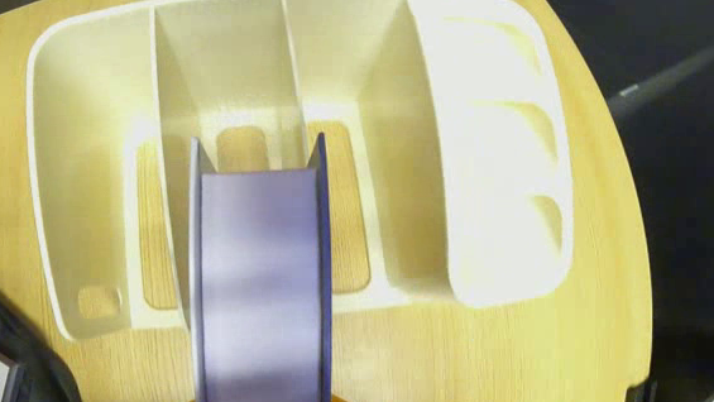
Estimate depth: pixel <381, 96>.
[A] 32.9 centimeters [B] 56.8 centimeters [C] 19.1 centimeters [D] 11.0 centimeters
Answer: [A]
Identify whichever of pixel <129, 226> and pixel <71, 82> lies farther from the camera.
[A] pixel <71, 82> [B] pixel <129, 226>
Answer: [B]
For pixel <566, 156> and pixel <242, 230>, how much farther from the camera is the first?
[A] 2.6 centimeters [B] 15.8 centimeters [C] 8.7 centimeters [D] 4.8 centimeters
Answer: [B]
